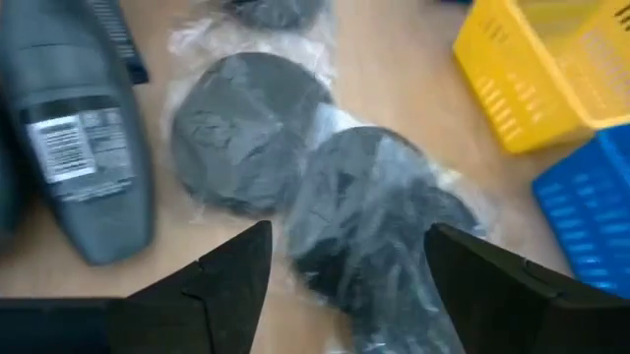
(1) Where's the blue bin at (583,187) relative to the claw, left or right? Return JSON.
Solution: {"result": "right"}
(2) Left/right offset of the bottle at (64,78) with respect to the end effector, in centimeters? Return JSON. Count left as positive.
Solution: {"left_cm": 10.7}
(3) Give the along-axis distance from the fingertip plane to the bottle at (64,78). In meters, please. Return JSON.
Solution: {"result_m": 0.032}
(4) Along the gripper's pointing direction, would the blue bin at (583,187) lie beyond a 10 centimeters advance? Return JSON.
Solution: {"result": false}
